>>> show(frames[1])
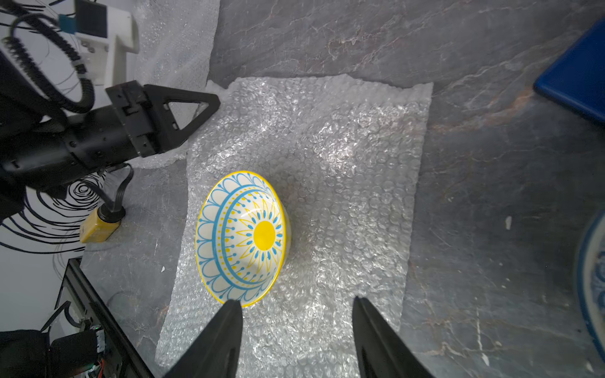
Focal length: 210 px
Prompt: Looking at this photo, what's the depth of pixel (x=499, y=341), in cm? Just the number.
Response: 14.2

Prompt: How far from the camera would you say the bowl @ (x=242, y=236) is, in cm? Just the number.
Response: 25.0

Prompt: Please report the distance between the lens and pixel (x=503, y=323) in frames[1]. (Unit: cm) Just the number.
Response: 14.3

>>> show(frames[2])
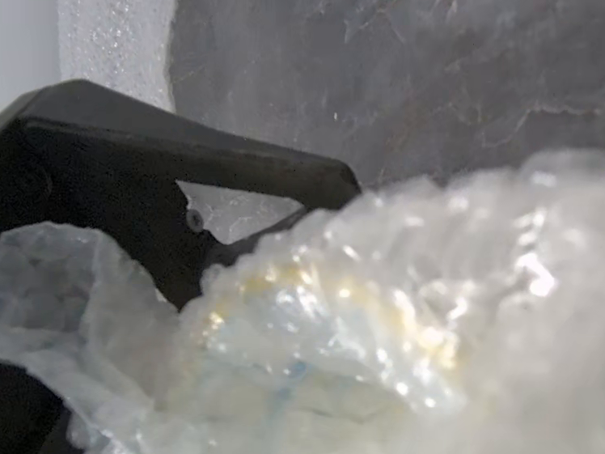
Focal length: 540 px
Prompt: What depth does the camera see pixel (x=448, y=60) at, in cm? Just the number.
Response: 14.1

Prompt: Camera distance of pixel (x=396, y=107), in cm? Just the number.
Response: 16.0

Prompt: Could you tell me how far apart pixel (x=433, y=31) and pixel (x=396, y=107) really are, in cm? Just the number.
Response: 2.2

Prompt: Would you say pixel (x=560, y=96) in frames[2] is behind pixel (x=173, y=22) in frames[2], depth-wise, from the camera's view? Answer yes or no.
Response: No.

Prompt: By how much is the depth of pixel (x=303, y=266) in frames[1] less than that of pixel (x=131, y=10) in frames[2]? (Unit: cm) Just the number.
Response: 15.3

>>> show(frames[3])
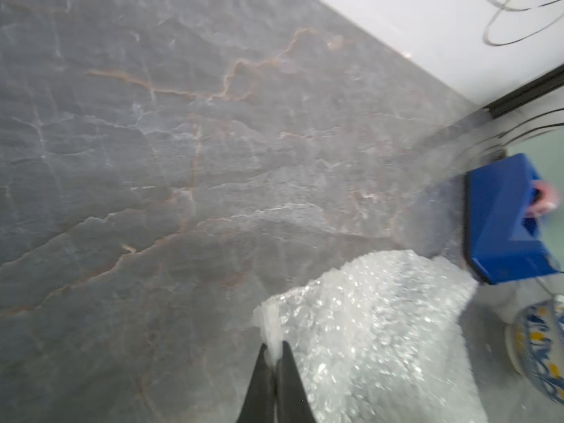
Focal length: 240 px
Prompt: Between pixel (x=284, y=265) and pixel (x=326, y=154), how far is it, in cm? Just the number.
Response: 10.0

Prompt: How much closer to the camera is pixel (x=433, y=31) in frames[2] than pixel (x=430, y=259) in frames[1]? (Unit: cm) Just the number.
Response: 2.4

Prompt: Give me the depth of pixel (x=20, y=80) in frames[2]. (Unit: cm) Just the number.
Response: 67.6

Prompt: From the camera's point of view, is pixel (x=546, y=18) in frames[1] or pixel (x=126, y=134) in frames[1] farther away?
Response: pixel (x=126, y=134) in frames[1]

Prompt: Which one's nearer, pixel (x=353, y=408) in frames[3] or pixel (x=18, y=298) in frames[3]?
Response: pixel (x=18, y=298) in frames[3]

